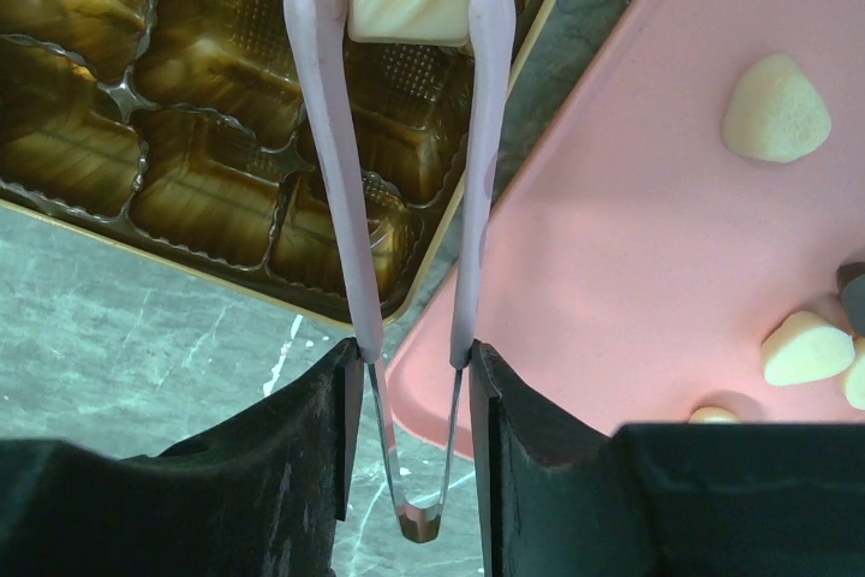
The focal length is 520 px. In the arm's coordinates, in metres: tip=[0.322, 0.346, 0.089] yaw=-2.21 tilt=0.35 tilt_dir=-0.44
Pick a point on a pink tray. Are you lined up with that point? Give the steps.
Pink tray: at (667, 241)
Going straight down, the gripper lands at: (439, 241)
Gap right in the image ≈ 0.091 m
Gap up in the image ≈ 0.003 m
Image right, in the arm's axes = (cos(yaw), sin(yaw)) = (cos(-2.21), sin(-2.21)) = (-0.597, -0.803)
Image up, in the arm's axes = (-sin(yaw), cos(yaw)) = (0.803, -0.597)
Move = gap right * image right + gap up * image up = 0.091 * (-0.597, -0.803) + 0.003 * (0.803, -0.597) = (-0.052, -0.075) m
Goal = tip + move = (0.322, 0.346) + (-0.052, -0.075) = (0.270, 0.271) m
Distance to move = sqrt((-0.052)^2 + (-0.075)^2) = 0.091 m
Lined up (within 0.02 m)? 0.091 >= 0.02, so no
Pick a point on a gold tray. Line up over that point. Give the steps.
Gold tray: at (157, 90)
Going straight down, the gripper lands at: (439, 241)
Gap right in the image ≈ -0.071 m
Gap up in the image ≈ 0.067 m
Image right, in the arm's axes = (cos(yaw), sin(yaw)) = (cos(-2.21), sin(-2.21)) = (-0.597, -0.803)
Image up, in the arm's axes = (-sin(yaw), cos(yaw)) = (0.803, -0.597)
Move = gap right * image right + gap up * image up = -0.071 * (-0.597, -0.803) + 0.067 * (0.803, -0.597) = (0.096, 0.017) m
Goal = tip + move = (0.322, 0.346) + (0.096, 0.017) = (0.418, 0.363) m
Distance to move = sqrt(0.096^2 + 0.017^2) = 0.097 m
Lined up already (within 0.02 m)? 0.097 >= 0.02, so no
